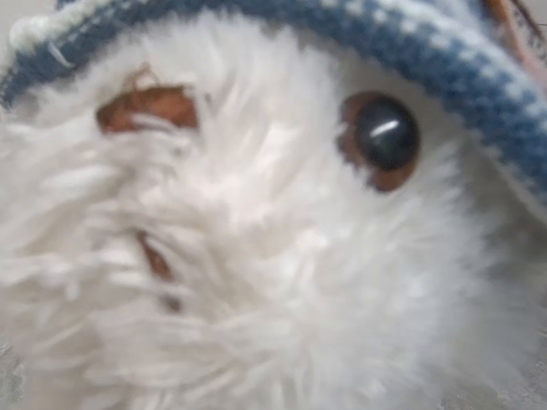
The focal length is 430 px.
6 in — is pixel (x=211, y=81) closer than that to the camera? yes
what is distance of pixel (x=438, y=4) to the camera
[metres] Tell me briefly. Seen from the camera, pixel (x=438, y=4) lies at a depth of 0.072 m.
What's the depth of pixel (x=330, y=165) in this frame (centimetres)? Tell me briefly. Seen from the camera, pixel (x=330, y=165) lies at a depth of 6.9 cm.
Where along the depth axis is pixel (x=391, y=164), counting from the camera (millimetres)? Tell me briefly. The z-distance from the camera to pixel (x=391, y=164) is 73 mm.
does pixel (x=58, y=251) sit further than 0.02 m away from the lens yes
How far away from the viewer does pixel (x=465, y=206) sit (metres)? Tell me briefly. Pixel (x=465, y=206) is at a depth of 0.079 m.
